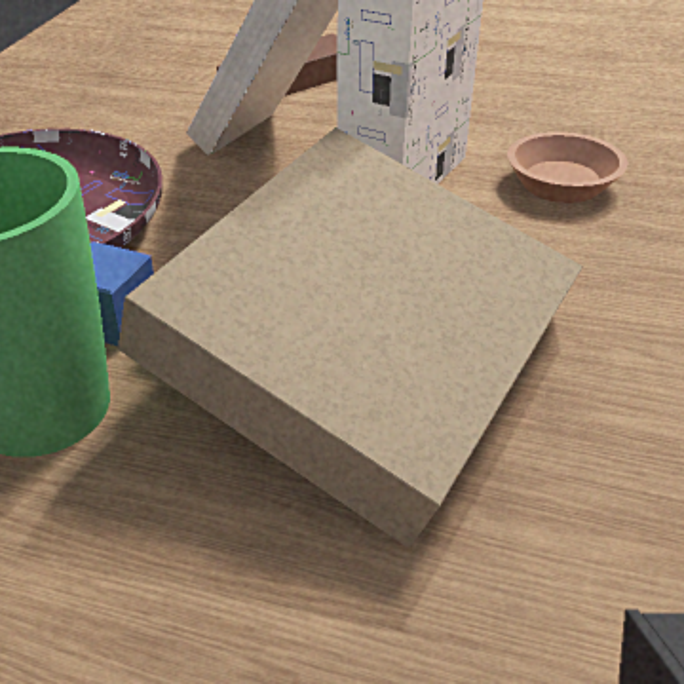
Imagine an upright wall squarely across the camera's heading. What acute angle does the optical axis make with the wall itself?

51 deg

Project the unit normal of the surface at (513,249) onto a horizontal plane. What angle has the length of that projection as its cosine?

73 deg

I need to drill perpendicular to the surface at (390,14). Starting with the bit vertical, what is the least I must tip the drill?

90 deg

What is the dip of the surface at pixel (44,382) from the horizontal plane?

86 deg

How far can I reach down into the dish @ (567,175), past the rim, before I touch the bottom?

1.3 centimetres

